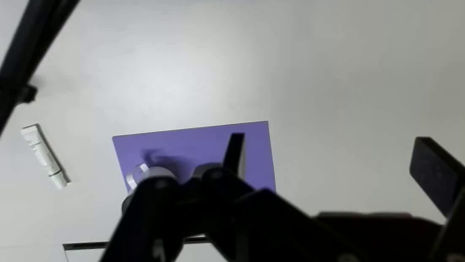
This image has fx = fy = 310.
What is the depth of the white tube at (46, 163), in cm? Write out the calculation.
Actual size ≈ 14.5 cm
Opposite edges: (27, 126), (60, 188)
Size in the image = √((60 - 27)² + (188 - 126)²) = 70 px
Depth = focal length · actual size / size in the image = 310 · 14.5 / 70 = 64.2 cm
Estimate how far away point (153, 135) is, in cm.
64.0
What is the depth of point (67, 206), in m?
0.688
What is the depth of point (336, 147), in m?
0.687
